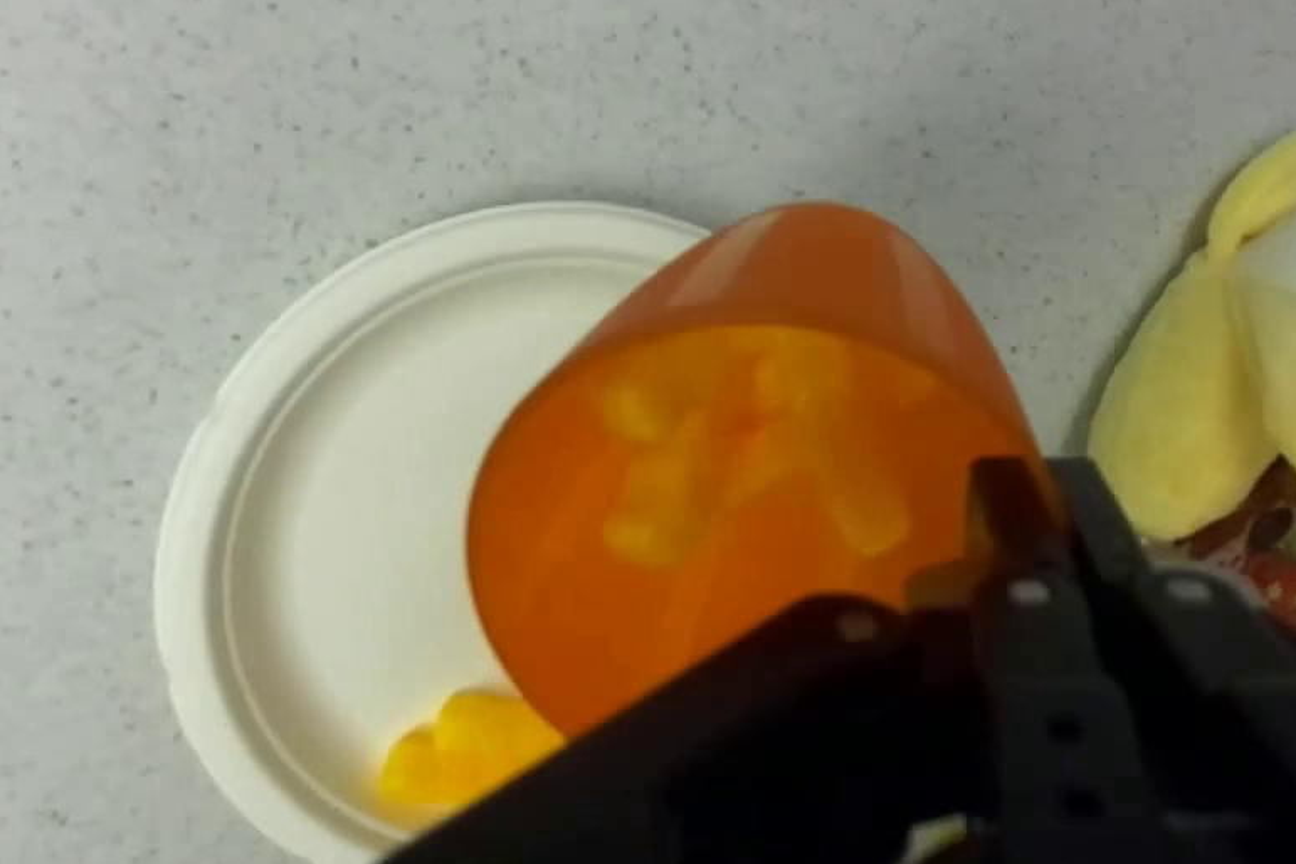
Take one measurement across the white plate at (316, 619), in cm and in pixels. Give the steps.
True size ≈ 14.9 cm
Opposite edges: (239, 809), (503, 207)
Apparent size = sqrt((503 - 239)^2 + (809 - 207)^2) = 657 px
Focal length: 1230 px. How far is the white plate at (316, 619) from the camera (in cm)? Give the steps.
Depth = focal length * true size / apparent size = 1230 * 14.9 / 657 = 27.9 cm
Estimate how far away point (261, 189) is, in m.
0.272
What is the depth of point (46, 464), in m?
0.266
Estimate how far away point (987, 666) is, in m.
0.111
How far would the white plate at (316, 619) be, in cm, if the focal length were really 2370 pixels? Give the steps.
Depth = focal length * true size / apparent size = 2370 * 14.9 / 657 = 53.7 cm
